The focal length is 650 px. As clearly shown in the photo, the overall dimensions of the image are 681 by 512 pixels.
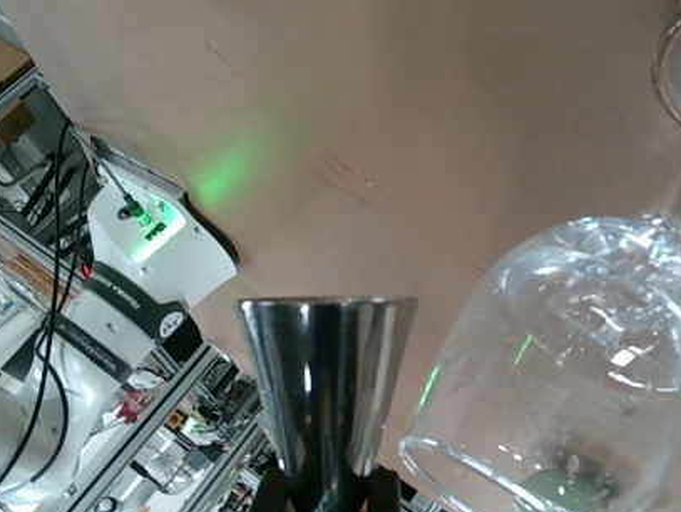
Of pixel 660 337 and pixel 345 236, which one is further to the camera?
pixel 345 236

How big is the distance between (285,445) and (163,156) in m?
0.631

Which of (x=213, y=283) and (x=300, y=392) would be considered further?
(x=213, y=283)

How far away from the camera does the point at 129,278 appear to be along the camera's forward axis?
0.774 metres

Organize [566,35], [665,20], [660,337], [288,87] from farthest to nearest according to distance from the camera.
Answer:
1. [288,87]
2. [566,35]
3. [665,20]
4. [660,337]

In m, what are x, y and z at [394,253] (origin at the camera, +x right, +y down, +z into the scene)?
(0.046, -0.002, 0.556)

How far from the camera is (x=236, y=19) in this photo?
17.08 inches

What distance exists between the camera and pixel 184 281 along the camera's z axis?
0.799 metres

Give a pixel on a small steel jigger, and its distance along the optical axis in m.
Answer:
(327, 402), 0.135 m

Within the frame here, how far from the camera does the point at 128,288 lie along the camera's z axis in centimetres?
76.7

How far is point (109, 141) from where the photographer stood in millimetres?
804

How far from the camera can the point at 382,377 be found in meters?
0.137

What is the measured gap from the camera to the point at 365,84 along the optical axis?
1.318ft

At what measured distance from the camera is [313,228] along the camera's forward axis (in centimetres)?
62.0

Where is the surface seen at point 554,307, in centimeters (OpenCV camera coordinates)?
(6.5, 1.5, 19.2)

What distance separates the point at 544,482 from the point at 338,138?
332 millimetres

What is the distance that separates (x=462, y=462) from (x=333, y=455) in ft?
0.225

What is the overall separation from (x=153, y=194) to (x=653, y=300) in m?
0.684
